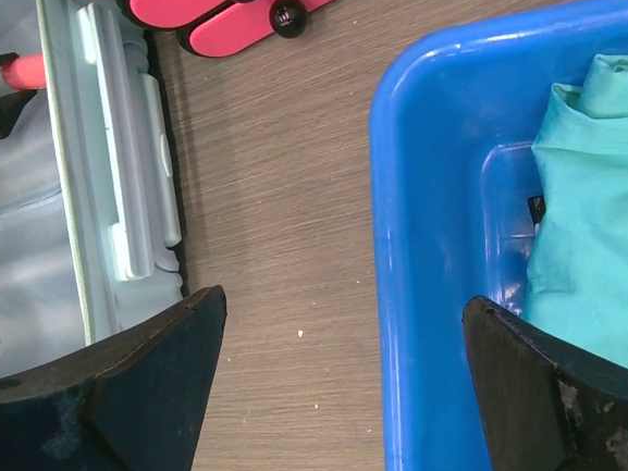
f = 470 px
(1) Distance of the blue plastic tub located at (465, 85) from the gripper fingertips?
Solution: roughly 156 millimetres
